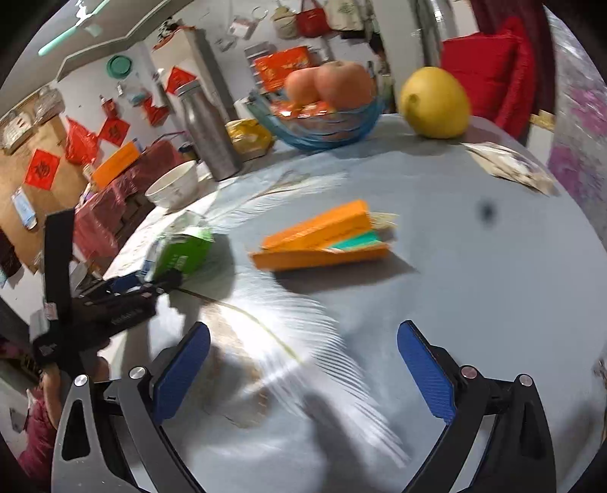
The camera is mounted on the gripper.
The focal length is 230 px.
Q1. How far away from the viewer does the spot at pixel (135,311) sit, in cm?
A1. 13.8 centimetres

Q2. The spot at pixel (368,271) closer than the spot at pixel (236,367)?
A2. No

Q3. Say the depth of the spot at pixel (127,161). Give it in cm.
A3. 113.0 centimetres

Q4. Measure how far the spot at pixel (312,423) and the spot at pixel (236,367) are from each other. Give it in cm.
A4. 6.8 centimetres

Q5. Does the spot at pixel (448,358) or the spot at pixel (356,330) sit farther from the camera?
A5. The spot at pixel (356,330)

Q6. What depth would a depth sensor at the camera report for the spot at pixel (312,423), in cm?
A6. 11.3 centimetres

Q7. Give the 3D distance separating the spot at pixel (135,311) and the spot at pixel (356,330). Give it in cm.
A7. 16.3 centimetres

